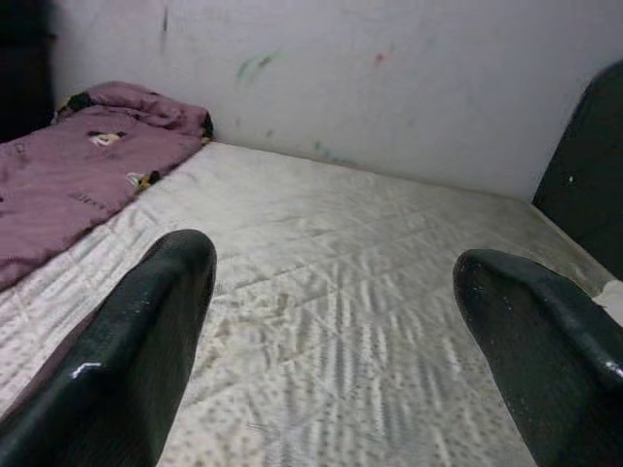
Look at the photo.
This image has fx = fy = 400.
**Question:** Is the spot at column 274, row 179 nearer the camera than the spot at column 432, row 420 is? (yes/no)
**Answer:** No

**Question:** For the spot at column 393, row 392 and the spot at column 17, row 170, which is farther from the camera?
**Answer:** spot at column 17, row 170

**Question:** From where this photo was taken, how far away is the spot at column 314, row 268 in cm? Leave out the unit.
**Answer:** 86.5

